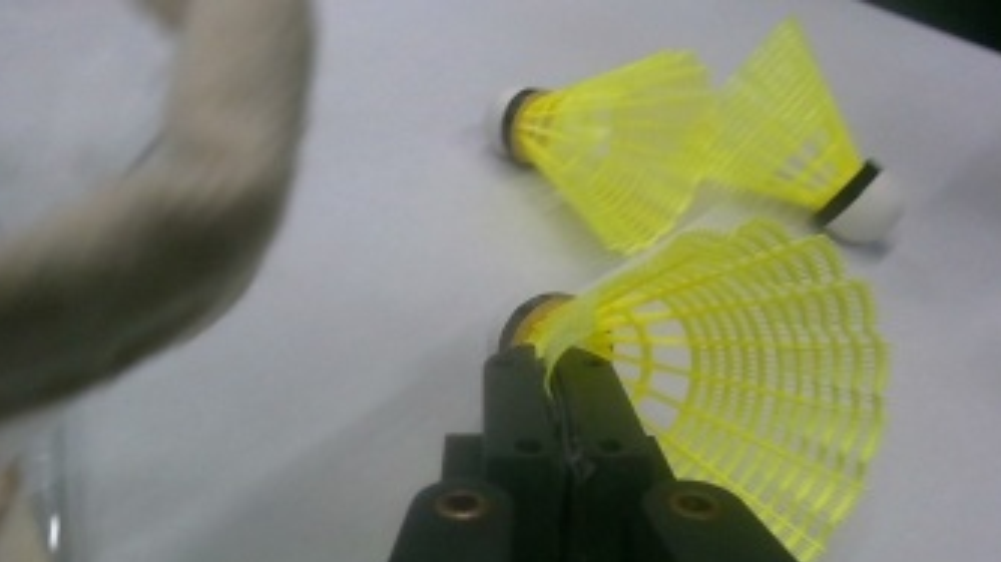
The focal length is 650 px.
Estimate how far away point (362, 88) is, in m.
0.286
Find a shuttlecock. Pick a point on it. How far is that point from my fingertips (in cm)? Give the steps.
Where the fingertips would meet: at (537, 398), depth ~ 11.2 cm
Shuttlecock: at (611, 133), depth ~ 23.2 cm
Ahead = object depth - fingertip depth = 23.2 - 11.2 = 12.0 cm
Right of the fingertips ~ 3.8 cm
Down from the fingertips ~ -8.8 cm
Distance = sqrt(ahead**2 + right**2 + down**2) = sqrt(12.0**2 + 3.8**2 + (-8.8)**2) = 15.4 cm
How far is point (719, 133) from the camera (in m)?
0.229
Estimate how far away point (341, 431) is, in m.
0.167
